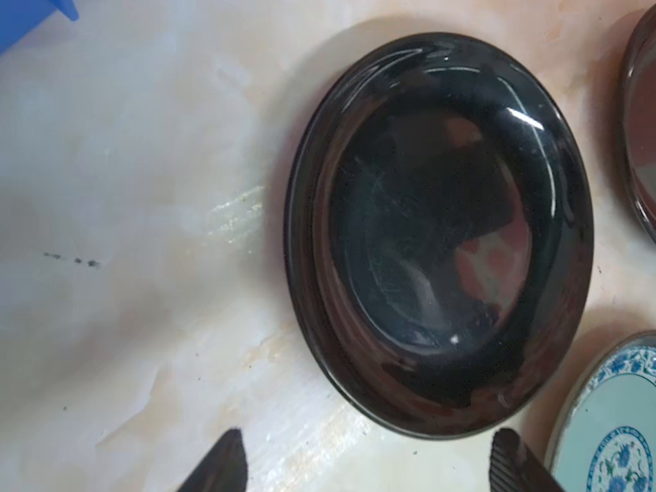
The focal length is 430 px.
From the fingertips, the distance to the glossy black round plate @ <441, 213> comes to 108 millimeters.
